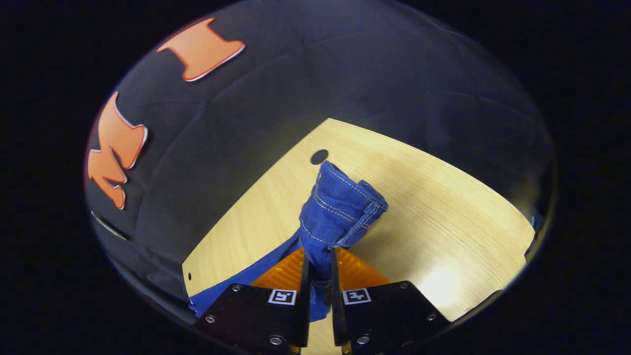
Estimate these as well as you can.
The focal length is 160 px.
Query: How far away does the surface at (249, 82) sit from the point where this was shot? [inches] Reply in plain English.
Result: Looking through the camera, the surface at (249, 82) is about 11.0 inches away.
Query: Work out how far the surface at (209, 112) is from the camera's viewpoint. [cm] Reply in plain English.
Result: Seen from the camera, the surface at (209, 112) lies at a depth of 27.6 centimetres.
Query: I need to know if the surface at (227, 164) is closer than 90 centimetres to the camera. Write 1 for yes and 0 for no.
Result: 1
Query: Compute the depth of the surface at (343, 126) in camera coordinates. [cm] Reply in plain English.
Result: From where the picture was taken, the surface at (343, 126) is about 42.1 centimetres away.
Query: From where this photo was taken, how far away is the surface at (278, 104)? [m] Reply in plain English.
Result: The z-distance from the camera to the surface at (278, 104) is 0.361 metres.
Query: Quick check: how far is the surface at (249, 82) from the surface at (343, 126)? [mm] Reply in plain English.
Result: The distance of the surface at (249, 82) from the surface at (343, 126) is about 288 millimetres.
